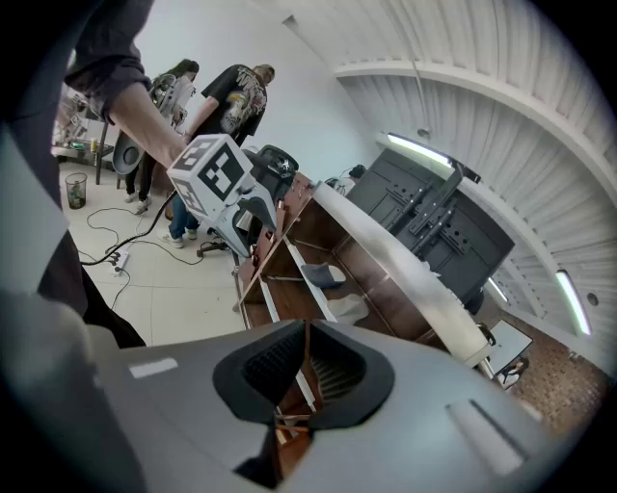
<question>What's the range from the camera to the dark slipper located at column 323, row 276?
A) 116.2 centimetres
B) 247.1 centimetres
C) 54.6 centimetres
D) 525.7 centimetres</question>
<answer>C</answer>
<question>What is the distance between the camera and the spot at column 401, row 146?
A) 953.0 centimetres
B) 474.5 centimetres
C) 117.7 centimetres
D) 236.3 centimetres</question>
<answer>D</answer>
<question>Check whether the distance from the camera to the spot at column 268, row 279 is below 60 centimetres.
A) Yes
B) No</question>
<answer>B</answer>
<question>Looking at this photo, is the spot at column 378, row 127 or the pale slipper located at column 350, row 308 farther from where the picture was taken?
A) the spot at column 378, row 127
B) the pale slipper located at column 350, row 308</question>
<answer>A</answer>
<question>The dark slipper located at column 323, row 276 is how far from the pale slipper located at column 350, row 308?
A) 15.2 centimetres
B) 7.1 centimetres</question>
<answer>A</answer>
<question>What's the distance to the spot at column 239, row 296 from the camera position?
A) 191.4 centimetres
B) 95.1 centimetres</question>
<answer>B</answer>
